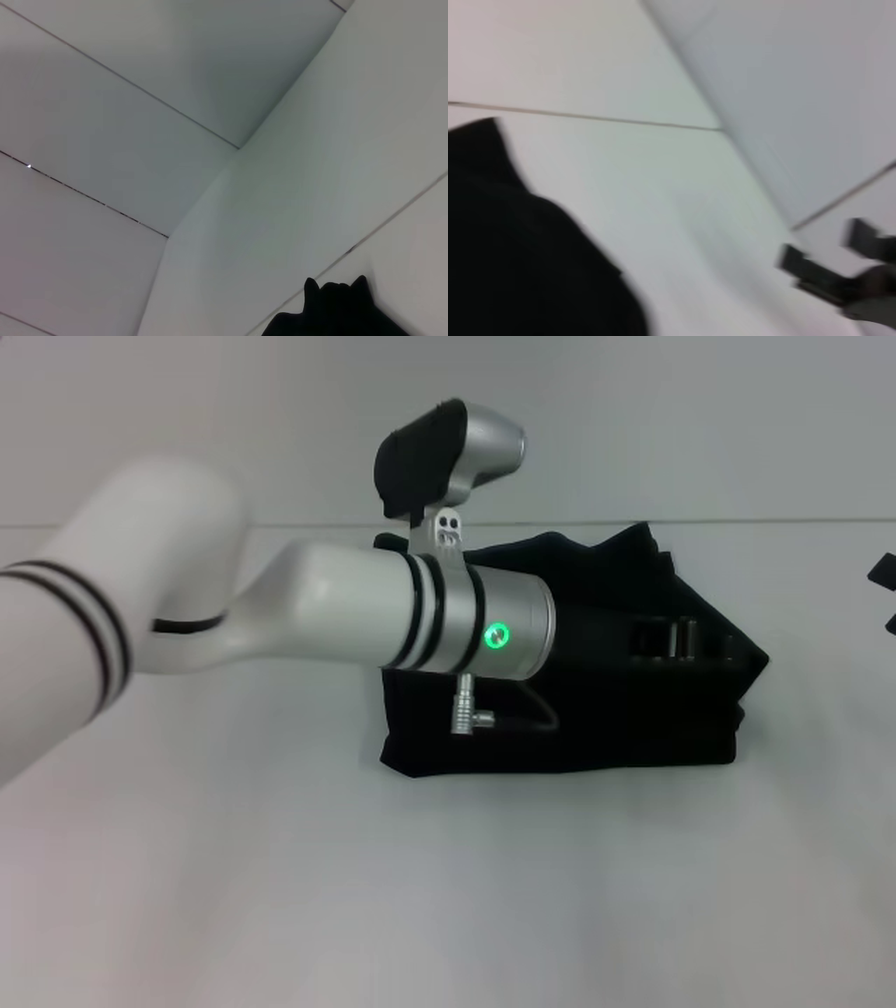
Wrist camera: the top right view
What is the range offset of the surface at [547, 22] behind the surface at [718, 285]? [cm] Roughly is fine. Just the number.
Answer: 8
what depth is the shirt @ [518, 266] at
[cm] Roughly is fine. Just the number.
Answer: 27
hey which is further back, the surface at [838, 134] or the surface at [577, 116]
Answer: surface at [838, 134]
